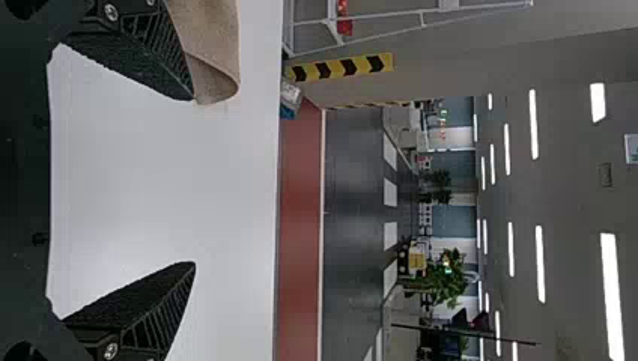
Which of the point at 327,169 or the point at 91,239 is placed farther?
the point at 327,169

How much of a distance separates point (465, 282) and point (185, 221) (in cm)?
966.7

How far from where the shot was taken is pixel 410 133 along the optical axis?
8.469 meters

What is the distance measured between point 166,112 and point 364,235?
4.808 m

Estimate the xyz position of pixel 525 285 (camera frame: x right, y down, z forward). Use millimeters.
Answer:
(4008, 2103, 6428)

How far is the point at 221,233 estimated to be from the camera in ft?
1.483

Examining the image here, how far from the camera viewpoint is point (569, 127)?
4.225 metres

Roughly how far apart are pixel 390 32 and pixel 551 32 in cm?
92.5

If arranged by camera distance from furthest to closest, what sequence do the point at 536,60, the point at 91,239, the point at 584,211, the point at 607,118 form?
the point at 584,211 → the point at 607,118 → the point at 536,60 → the point at 91,239

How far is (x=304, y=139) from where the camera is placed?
9.233 feet

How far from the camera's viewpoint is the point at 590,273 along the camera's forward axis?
145.62 inches

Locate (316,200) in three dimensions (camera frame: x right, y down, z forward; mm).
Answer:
(-67, 202, 3054)

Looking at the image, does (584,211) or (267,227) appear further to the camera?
(584,211)

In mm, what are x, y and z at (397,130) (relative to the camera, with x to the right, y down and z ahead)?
(1694, -1123, 7476)

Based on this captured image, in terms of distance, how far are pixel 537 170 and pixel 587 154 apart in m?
2.063

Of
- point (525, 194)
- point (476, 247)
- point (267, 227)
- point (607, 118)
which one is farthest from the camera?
point (476, 247)

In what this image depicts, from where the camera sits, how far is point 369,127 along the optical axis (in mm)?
5479

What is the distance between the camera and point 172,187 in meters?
0.372

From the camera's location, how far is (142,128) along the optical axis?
334 millimetres

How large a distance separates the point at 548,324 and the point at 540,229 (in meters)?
1.488

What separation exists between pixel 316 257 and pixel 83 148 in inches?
112.38

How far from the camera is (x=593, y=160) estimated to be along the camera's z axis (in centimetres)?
357.3

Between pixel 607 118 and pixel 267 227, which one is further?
pixel 607 118
